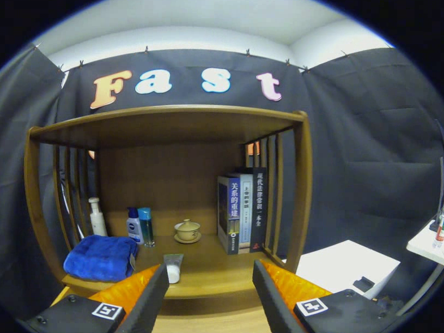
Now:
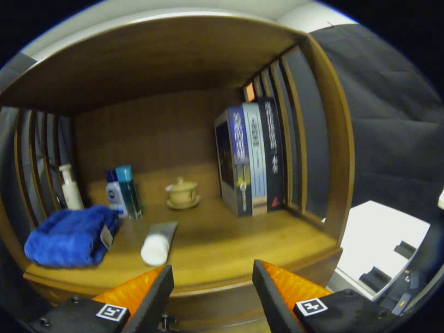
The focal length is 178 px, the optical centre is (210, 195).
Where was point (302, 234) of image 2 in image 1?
hidden
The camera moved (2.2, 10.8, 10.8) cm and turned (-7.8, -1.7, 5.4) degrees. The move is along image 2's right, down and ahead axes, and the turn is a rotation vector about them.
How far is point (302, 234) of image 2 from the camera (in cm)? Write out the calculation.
Same point in image 1: hidden, so can't triangulate
Depth ≈ 26.1 cm
